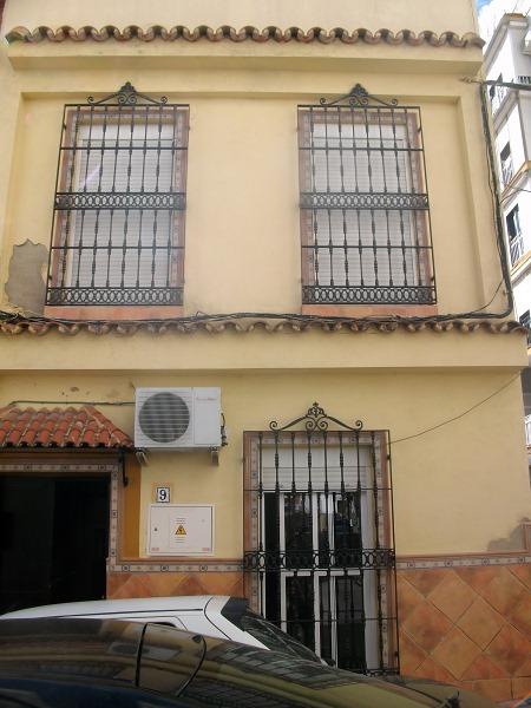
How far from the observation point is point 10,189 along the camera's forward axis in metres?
6.67

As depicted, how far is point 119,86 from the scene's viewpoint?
23.1 ft

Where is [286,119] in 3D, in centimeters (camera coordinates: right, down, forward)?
(23, -262, 704)

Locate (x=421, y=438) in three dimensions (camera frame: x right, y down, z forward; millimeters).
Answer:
(1512, 816, 6094)

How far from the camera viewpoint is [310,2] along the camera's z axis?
24.1 feet

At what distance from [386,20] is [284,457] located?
5203 millimetres

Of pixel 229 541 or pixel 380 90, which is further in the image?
pixel 380 90

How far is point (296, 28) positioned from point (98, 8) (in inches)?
94.7

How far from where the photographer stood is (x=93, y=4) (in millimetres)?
7363

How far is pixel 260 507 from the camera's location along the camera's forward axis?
19.5 feet

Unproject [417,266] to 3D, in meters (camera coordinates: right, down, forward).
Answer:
(1.63, -0.94, 6.76)

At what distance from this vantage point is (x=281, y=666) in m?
2.23

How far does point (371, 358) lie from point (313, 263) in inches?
50.0

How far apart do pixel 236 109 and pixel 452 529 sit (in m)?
4.96

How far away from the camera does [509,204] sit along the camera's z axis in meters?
22.9

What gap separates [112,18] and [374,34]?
119 inches

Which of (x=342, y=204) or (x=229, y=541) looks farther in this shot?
(x=342, y=204)

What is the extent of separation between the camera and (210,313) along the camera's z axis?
253 inches

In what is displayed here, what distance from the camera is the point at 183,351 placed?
19.7 feet

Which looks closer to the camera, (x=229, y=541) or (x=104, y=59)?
(x=229, y=541)

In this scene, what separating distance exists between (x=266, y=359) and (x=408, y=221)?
7.75 ft
